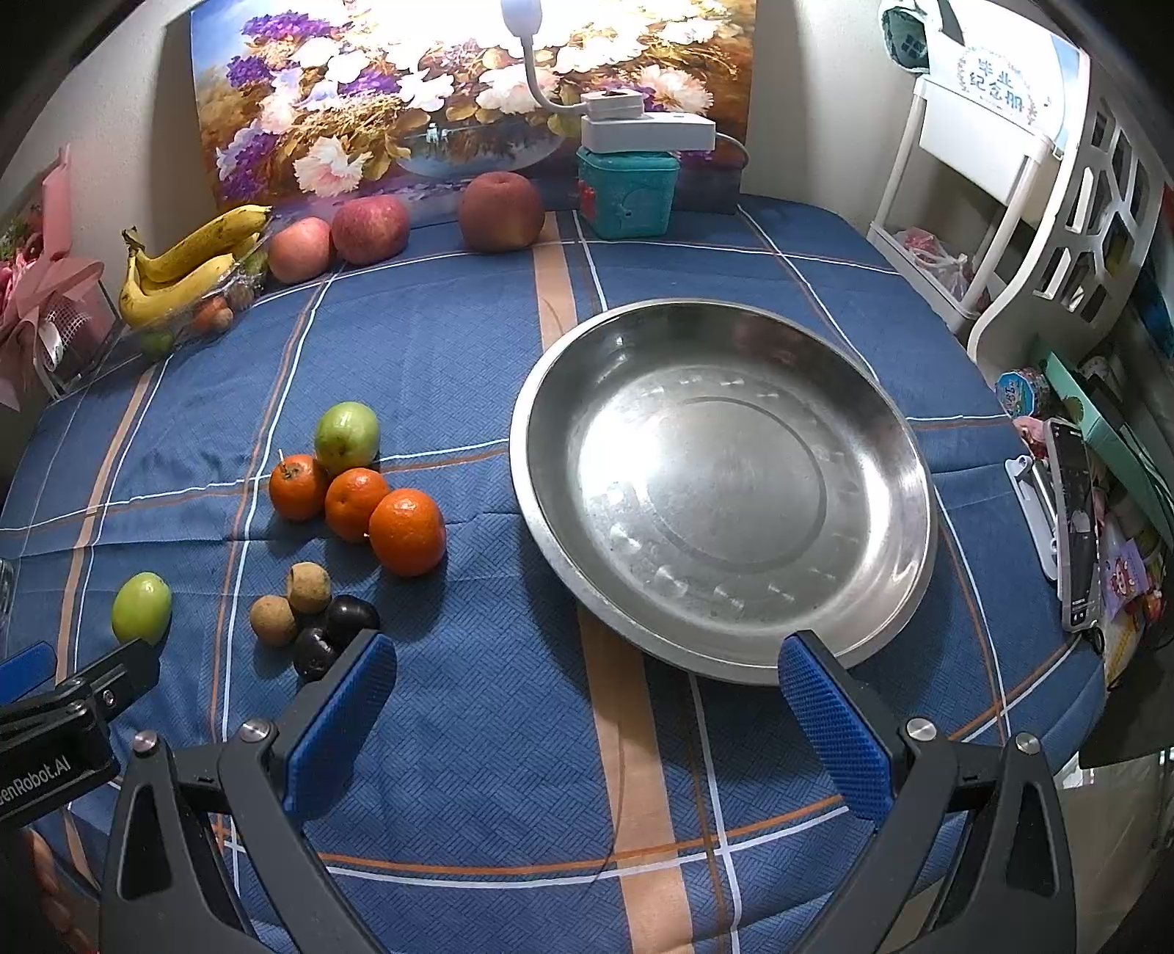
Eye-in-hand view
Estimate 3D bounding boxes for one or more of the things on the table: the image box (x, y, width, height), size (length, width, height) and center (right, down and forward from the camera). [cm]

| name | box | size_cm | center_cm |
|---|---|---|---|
| brown longan | [249, 595, 48, 52] | [2.4, 2.3, 2.0] | [-15.0, 6.8, 17.3] |
| brown longan | [286, 562, 46, 53] | [2.1, 2.1, 1.9] | [-13.3, 5.3, 18.3] |

